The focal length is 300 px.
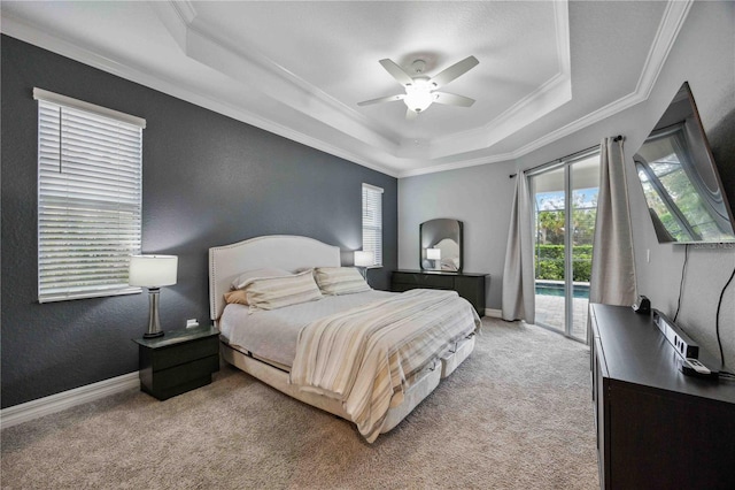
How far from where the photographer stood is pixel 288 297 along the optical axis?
10.2 feet

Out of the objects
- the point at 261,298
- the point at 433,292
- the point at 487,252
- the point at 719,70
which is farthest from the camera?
the point at 487,252

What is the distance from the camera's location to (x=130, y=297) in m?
2.62

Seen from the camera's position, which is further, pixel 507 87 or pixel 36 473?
pixel 507 87

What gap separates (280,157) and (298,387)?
9.32ft

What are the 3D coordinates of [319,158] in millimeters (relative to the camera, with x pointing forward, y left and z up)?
(4512, 718, 1306)

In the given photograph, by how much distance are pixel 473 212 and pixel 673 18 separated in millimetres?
3531

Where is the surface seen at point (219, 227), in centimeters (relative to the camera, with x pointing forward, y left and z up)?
(329, 162, 20)

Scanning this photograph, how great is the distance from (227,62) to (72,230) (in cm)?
189

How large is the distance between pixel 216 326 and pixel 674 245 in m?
4.01

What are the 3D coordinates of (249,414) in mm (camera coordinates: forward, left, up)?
(2232, 877, -1263)

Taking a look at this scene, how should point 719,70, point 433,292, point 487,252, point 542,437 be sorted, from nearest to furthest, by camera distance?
point 719,70 → point 542,437 → point 433,292 → point 487,252

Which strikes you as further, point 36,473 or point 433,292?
point 433,292

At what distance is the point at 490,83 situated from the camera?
3.27m

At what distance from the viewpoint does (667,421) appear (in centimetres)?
108

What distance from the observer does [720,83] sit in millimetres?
1487

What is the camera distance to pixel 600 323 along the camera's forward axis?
2051mm

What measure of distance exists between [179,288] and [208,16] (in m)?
2.36

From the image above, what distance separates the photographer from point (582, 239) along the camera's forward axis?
383cm

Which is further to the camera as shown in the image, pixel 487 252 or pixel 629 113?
pixel 487 252

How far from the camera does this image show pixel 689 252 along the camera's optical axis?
1.89m

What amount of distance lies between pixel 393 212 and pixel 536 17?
411 cm

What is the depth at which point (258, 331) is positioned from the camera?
2.61 m
